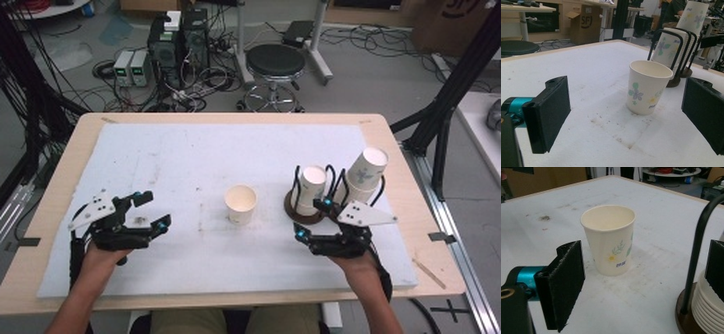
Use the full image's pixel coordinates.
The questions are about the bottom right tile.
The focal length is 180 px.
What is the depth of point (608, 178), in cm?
66.4
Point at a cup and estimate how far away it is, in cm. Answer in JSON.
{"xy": [609, 238], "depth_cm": 21.3}
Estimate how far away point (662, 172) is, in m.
2.81
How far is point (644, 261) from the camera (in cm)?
28.3
